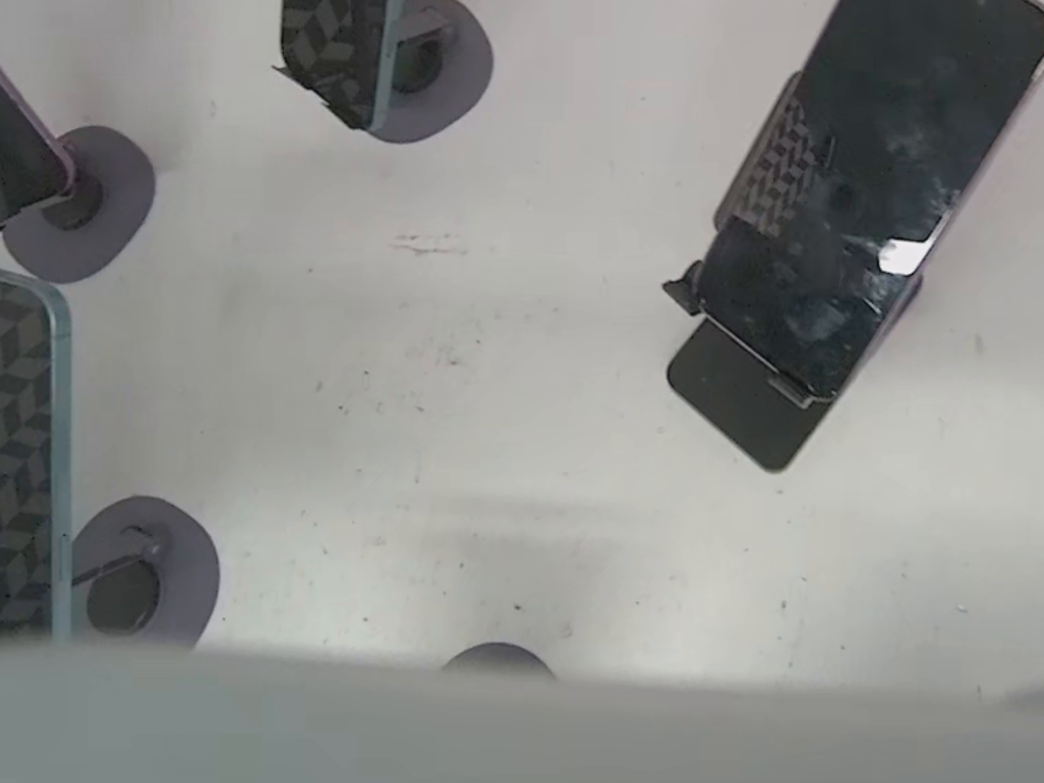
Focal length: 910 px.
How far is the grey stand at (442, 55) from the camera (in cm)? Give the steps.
True span ≈ 8.1 cm
Endpoints: (421, 139), (457, 1)
Span in the image = sqrt((457 - 421)^2 + (139 - 1)^2) = 143 px
Distance = focal length * true span / span in the image = 910 * 8.1 / 143 = 51.5 cm
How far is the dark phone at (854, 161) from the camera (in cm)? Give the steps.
True span ≈ 6.9 cm
Endpoints: (771, 114), (949, 216)
Span in the image = sqrt((949 - 771)^2 + (216 - 114)^2) = 205 px
Distance = focal length * true span / span in the image = 910 * 6.9 / 205 = 30.6 cm
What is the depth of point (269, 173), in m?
0.497
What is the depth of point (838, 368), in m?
0.333
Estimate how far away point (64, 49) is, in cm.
53.9
